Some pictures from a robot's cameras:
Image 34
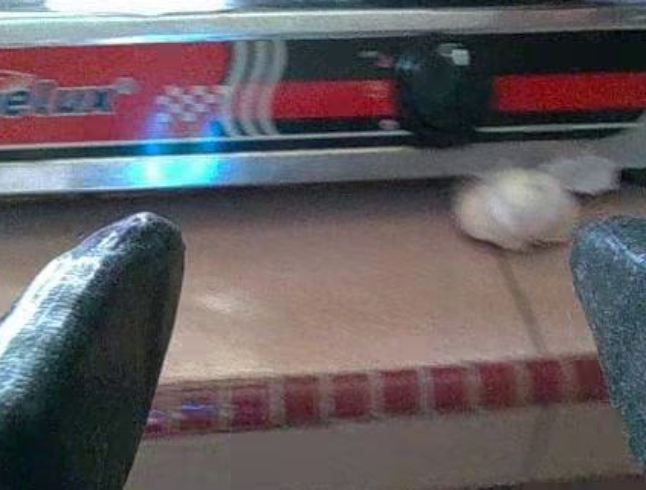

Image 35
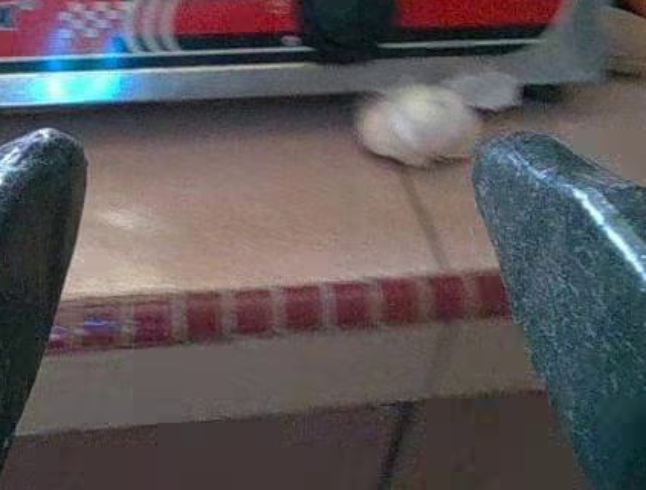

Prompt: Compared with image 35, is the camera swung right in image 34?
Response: No

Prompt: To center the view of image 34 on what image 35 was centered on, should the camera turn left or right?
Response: Right

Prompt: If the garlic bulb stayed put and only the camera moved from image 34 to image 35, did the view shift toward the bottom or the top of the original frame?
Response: The bottom

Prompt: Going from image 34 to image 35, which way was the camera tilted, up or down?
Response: Down

